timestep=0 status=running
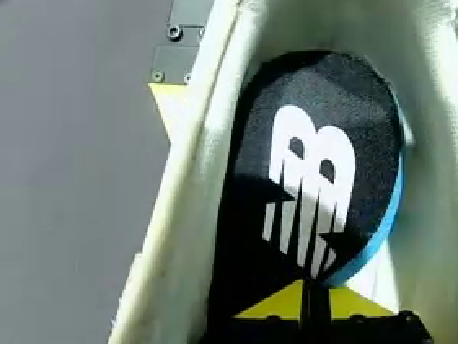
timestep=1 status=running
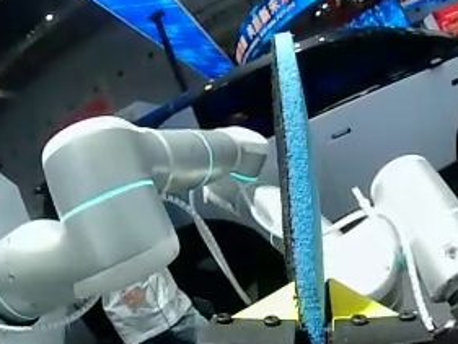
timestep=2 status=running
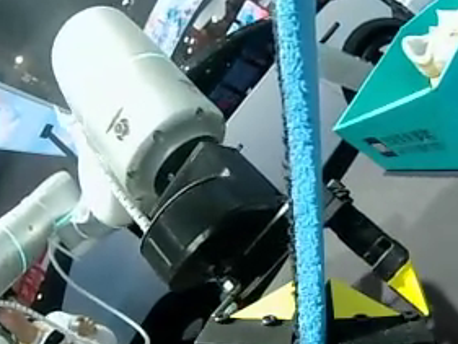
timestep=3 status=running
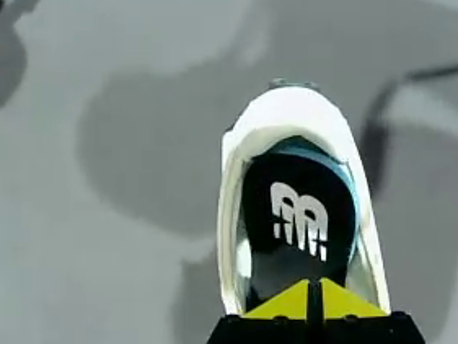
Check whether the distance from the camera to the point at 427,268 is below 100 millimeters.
no
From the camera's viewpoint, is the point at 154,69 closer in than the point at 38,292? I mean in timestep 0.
yes
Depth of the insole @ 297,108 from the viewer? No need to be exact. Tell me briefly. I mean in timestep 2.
It's about 68 millimeters away.
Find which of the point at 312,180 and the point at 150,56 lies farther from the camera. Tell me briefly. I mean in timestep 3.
The point at 150,56, it's more distant.
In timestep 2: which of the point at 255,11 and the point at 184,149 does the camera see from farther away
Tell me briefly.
Farther: the point at 255,11
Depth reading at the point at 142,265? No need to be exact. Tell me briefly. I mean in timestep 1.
Somewhere near 357 millimeters.
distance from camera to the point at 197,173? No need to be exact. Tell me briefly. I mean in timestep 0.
It's 71 millimeters away.
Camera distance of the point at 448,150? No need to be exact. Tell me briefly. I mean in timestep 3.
Somewhere near 234 millimeters.
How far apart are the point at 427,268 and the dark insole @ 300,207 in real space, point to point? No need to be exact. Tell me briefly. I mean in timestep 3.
About 158 millimeters, straight-line.
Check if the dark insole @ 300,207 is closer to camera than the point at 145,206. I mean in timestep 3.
yes
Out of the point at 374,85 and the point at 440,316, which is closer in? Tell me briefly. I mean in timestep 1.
That's the point at 440,316.
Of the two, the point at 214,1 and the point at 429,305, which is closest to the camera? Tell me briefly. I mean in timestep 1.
The closer one is the point at 429,305.
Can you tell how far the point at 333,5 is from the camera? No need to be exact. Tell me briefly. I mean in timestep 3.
It's roughly 245 millimeters from the lens.
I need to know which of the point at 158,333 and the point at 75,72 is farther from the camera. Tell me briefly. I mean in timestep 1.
The point at 75,72 lies farther out.
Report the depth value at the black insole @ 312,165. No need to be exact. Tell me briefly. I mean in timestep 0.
Roughly 102 millimeters from the viewpoint.
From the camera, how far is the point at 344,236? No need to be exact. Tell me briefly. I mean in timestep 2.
That's 202 millimeters.
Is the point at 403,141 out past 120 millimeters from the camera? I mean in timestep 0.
no
